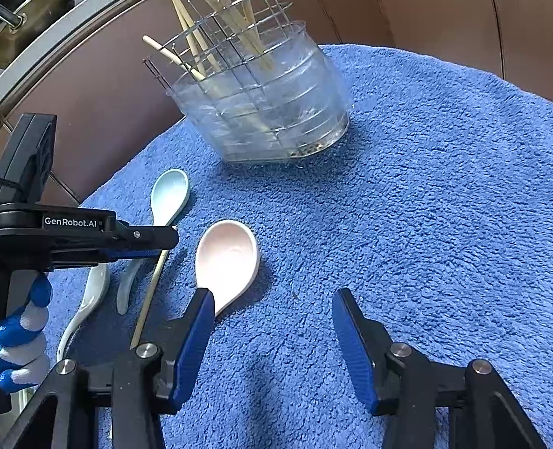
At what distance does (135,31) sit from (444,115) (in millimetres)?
595

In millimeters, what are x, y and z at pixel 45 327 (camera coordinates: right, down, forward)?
(-302, 136, 267)

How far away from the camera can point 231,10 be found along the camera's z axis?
13.5 cm

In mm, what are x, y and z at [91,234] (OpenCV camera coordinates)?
(-109, 6, 144)

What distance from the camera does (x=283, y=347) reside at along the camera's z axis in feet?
0.474

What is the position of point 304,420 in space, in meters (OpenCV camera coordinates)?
(0.014, 0.094, 0.113)

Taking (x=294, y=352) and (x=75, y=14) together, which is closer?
(x=294, y=352)

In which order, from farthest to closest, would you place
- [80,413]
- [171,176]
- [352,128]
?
[171,176], [352,128], [80,413]

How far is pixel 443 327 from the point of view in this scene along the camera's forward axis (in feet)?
0.369

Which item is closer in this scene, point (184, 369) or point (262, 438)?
point (184, 369)

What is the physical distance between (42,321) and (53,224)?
0.074 meters

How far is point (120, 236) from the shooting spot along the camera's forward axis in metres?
0.163

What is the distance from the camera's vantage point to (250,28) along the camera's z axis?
0.155 m

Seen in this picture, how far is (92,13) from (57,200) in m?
0.407

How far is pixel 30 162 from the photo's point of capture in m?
0.127

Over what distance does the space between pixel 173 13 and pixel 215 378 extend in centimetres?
67.1

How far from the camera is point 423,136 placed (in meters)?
0.191

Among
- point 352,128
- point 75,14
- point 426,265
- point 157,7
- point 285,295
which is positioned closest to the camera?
point 426,265

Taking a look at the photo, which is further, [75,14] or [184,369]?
[75,14]

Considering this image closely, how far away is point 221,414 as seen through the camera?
0.131 m

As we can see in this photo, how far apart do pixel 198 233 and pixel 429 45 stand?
107.9cm

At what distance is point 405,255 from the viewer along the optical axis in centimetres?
14.5

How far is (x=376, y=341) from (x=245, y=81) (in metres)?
0.173
